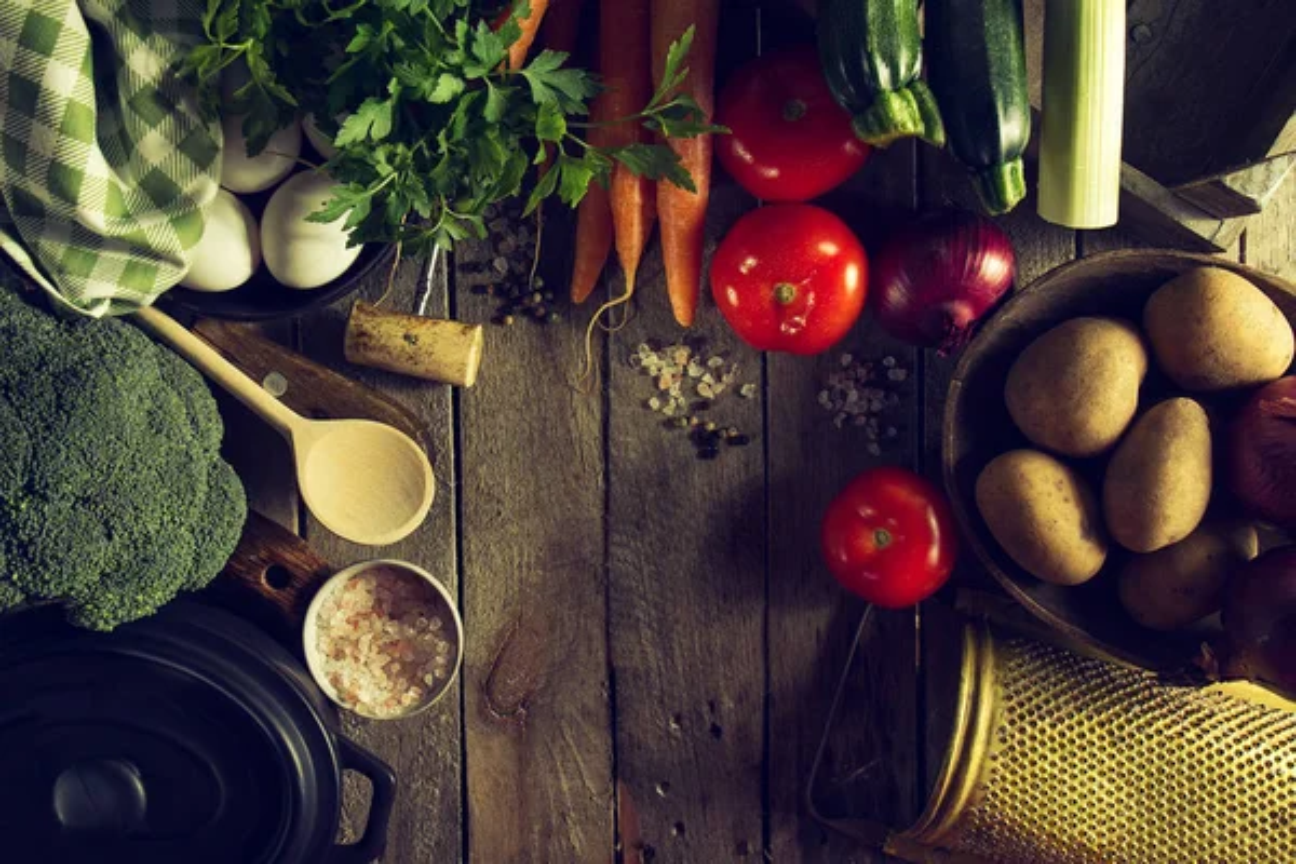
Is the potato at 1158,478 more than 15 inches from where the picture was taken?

yes

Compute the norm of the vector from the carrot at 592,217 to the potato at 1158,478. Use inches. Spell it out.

eleven inches

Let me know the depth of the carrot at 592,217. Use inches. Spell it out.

thirty-five inches

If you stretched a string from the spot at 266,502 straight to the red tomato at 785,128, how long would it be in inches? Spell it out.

twelve inches

